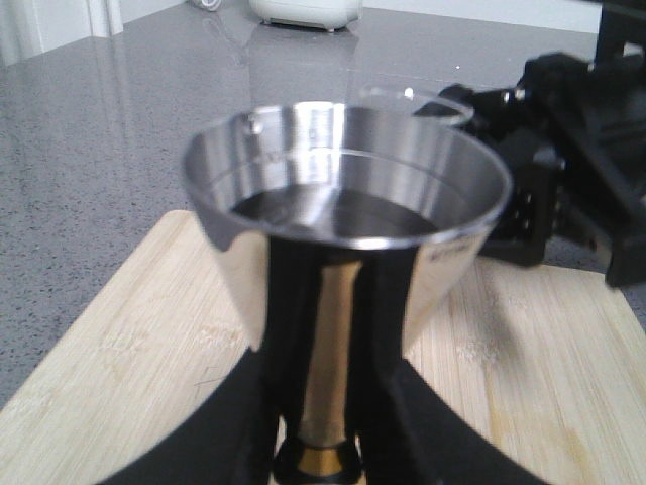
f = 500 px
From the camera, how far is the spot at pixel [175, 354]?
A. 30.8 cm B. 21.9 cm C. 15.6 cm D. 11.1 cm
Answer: B.
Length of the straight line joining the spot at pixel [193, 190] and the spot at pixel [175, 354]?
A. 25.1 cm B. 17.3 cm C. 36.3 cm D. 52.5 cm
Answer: B.
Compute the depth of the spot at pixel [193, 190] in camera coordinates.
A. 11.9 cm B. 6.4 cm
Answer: B.
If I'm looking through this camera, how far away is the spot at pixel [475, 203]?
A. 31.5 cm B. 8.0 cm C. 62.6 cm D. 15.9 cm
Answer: B.
